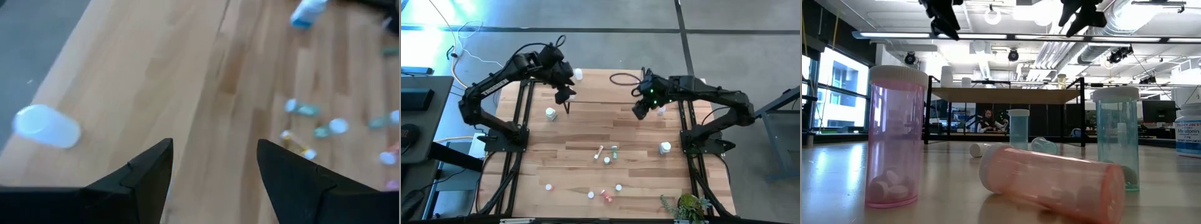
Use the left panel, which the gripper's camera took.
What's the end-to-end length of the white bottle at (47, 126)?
2.5 inches
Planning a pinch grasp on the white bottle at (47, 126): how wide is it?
1.4 inches
